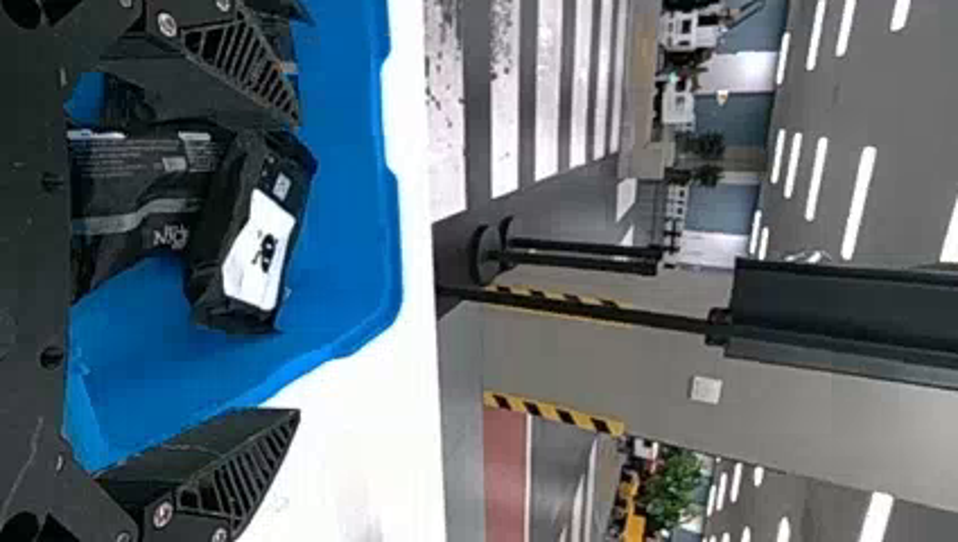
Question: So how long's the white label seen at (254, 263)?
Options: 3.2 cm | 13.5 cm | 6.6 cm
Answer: 6.6 cm

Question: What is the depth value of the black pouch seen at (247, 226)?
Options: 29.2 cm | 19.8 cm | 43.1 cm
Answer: 29.2 cm

